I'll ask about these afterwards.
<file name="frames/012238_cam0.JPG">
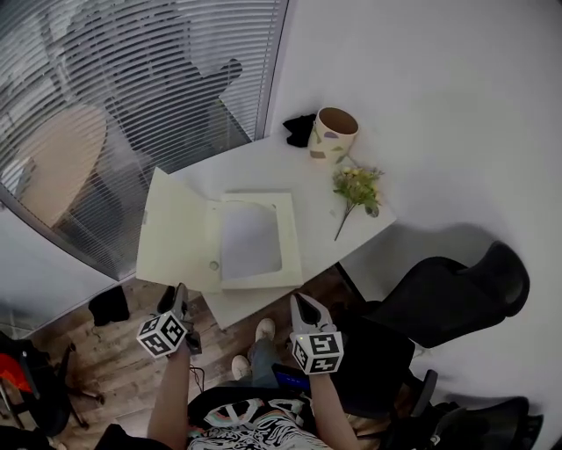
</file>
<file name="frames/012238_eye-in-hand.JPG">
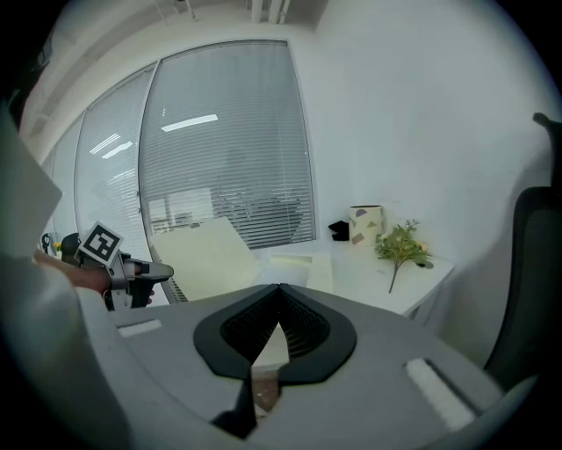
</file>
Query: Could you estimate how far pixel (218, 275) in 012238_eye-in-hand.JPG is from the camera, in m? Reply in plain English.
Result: Approximately 0.345 m.
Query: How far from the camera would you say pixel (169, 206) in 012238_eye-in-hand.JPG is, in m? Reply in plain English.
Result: Around 0.656 m.
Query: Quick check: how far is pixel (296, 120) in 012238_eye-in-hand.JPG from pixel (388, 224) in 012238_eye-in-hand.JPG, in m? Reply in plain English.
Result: It's about 0.777 m.
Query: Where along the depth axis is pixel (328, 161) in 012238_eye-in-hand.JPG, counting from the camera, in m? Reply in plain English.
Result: The camera is 0.712 m from pixel (328, 161) in 012238_eye-in-hand.JPG.
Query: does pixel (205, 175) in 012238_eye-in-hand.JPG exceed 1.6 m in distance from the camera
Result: no
